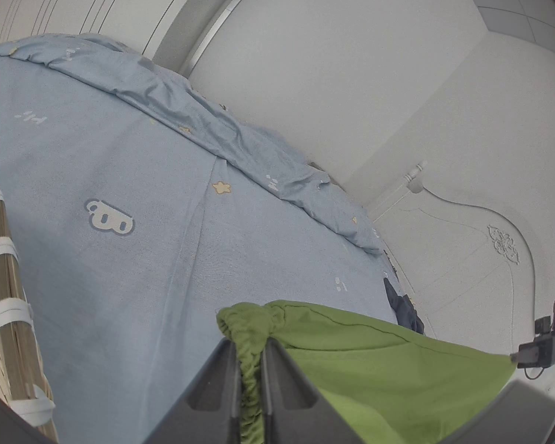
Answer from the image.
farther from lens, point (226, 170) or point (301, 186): Point (301, 186).
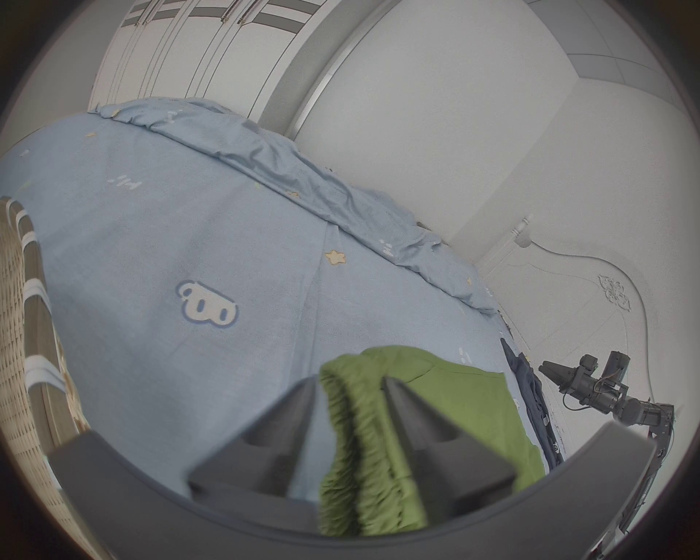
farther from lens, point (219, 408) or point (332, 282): Point (332, 282).
